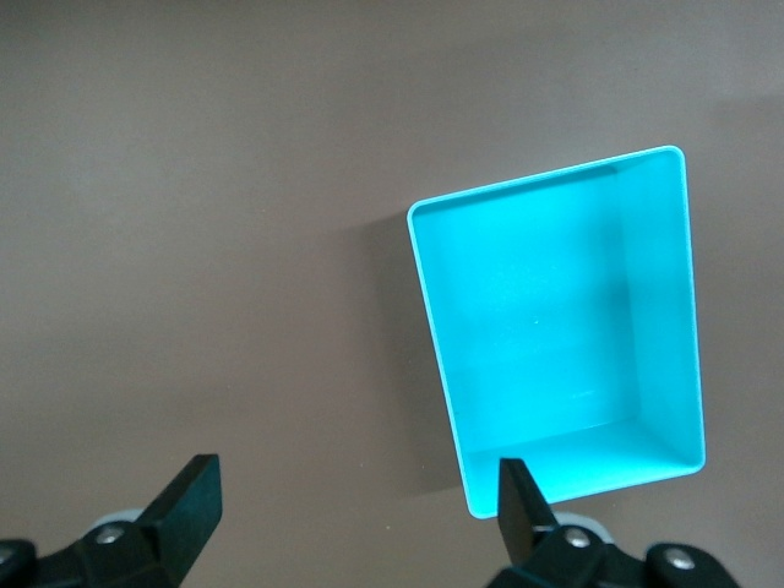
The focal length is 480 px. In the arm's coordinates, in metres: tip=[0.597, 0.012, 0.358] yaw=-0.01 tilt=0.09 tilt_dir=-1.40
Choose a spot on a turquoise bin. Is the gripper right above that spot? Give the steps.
Turquoise bin: pixel (556, 278)
Spot straight below the gripper: (376, 285)
Gap right in the picture ~ 0.198 m
Gap up in the picture ~ 0.004 m
Picture right, in the arm's axes = (cos(yaw), sin(yaw)) = (cos(-0.01), sin(-0.01)) = (1.000, -0.010)
Picture up, in the arm's axes = (-sin(yaw), cos(yaw)) = (0.010, 1.000)
Move = gap right * picture right + gap up * picture up = 0.198 * (1.000, -0.010) + 0.004 * (0.010, 1.000) = (0.198, 0.002) m
Goal = tip + move = (0.597, 0.012) + (0.198, 0.002) = (0.795, 0.014) m
Distance to move = sqrt(0.198**2 + 0.002**2) = 0.198 m
Lined up (within 0.02 m)? 0.198 >= 0.02, so no
